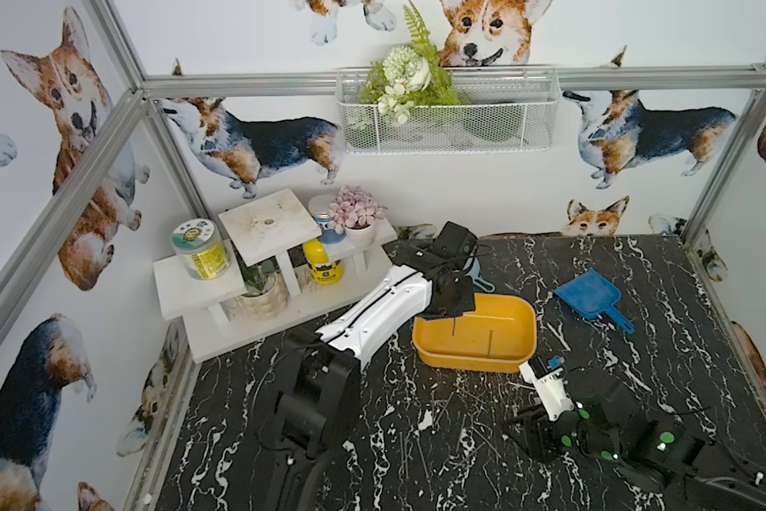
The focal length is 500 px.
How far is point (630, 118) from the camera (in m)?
1.040
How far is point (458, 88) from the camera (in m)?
0.939
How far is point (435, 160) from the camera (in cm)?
111.4
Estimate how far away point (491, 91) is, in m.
0.940
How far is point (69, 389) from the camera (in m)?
0.757
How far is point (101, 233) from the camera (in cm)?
83.3
